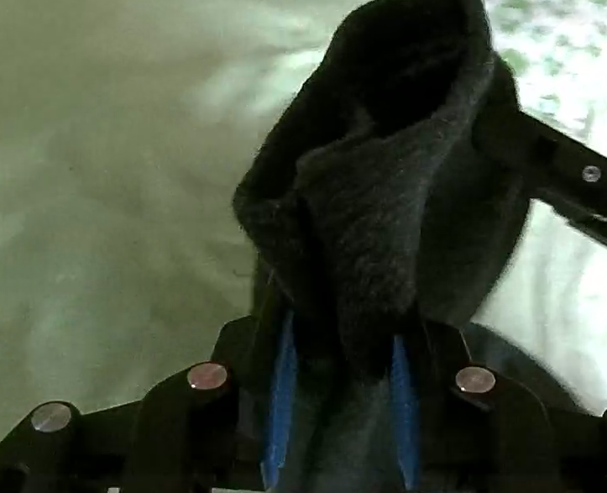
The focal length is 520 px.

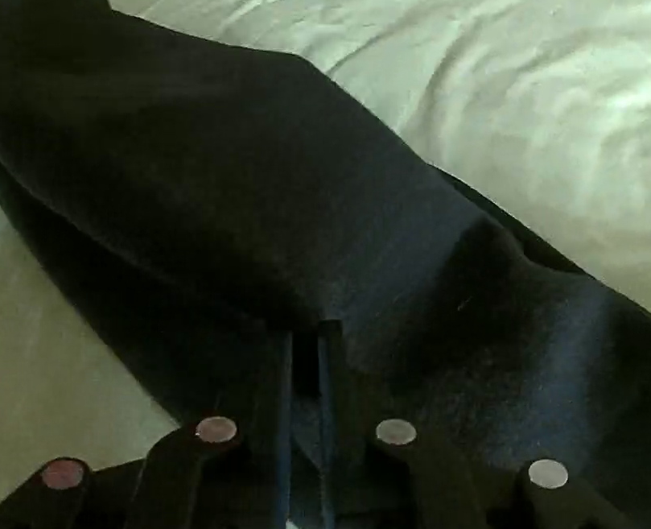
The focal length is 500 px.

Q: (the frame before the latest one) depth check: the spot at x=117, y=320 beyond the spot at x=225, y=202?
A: no
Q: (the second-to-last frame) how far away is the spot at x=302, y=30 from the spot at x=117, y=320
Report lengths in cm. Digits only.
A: 28.1
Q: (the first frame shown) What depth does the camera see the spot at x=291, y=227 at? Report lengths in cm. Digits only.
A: 9.4
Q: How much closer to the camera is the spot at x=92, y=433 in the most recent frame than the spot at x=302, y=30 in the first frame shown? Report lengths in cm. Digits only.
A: 24.6
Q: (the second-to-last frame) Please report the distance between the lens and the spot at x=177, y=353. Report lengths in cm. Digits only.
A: 23.6
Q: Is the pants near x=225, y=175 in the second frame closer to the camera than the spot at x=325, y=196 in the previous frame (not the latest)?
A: no
